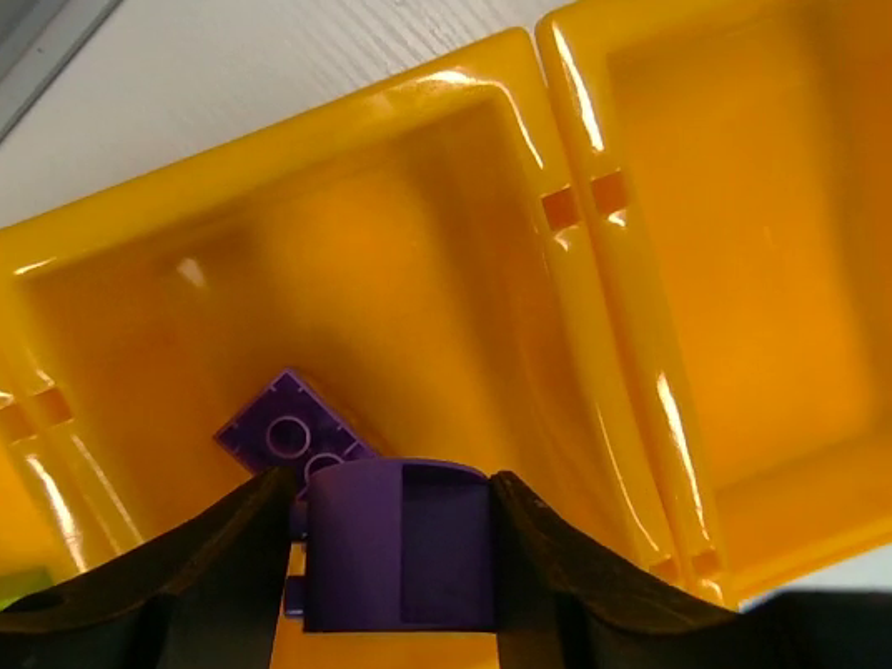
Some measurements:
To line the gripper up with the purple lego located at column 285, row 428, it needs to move 3.1 cm left.
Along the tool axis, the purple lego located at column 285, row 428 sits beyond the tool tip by 3.5 cm.
